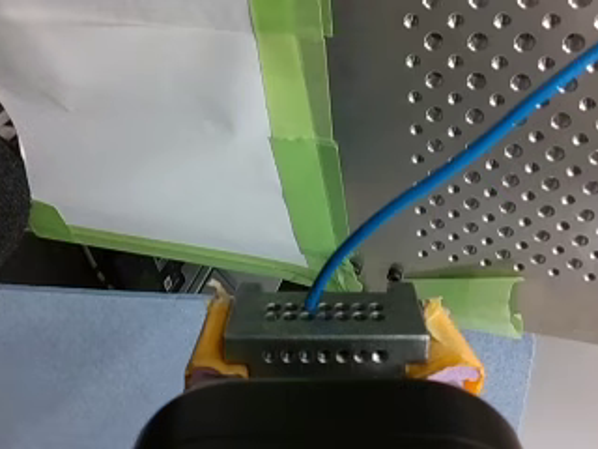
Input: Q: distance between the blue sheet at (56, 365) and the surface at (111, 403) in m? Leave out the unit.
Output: 0.069
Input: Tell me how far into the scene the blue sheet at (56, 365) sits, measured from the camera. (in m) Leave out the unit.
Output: 0.563
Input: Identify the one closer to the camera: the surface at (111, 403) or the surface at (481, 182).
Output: surface at (481, 182)
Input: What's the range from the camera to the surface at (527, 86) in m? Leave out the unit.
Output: 0.268
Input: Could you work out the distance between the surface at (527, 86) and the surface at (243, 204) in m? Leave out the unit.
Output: 0.209
